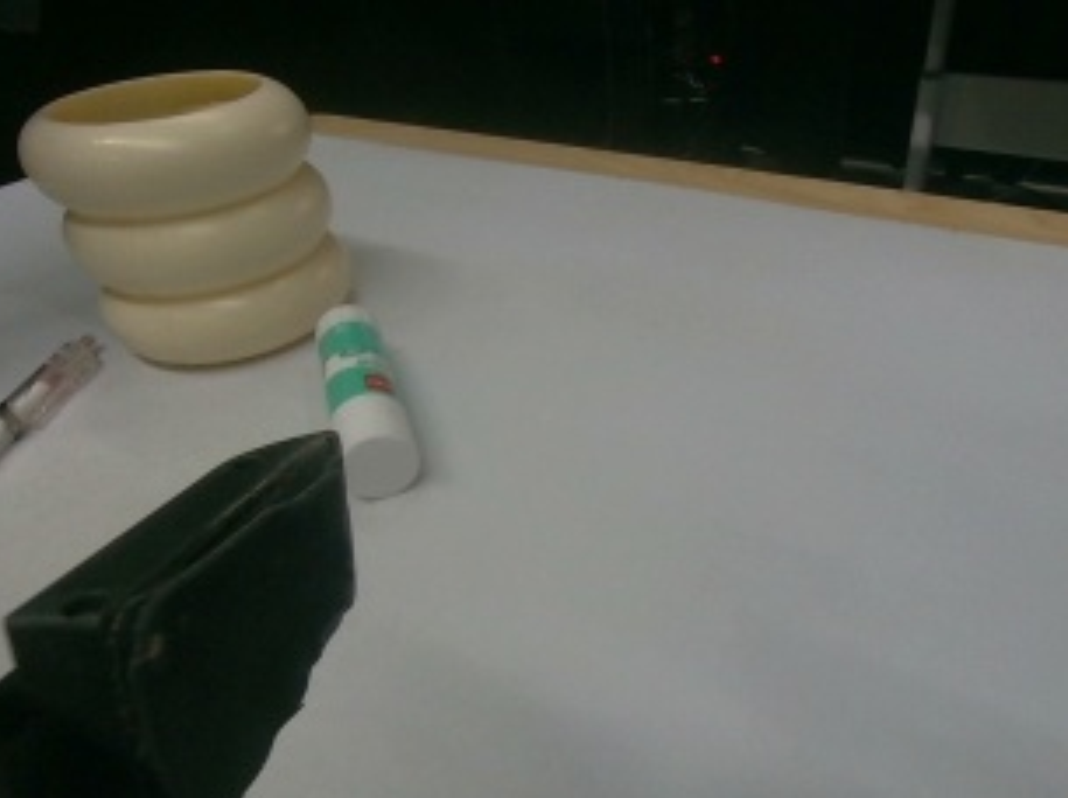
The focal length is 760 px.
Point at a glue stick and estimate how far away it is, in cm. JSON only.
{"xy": [369, 414], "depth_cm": 24.8}
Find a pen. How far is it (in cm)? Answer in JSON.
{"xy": [22, 411], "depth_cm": 28.7}
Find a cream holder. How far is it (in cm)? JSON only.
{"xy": [162, 152], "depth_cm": 26.5}
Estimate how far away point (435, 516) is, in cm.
24.3
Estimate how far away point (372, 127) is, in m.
0.643
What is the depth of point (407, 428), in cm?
25.1
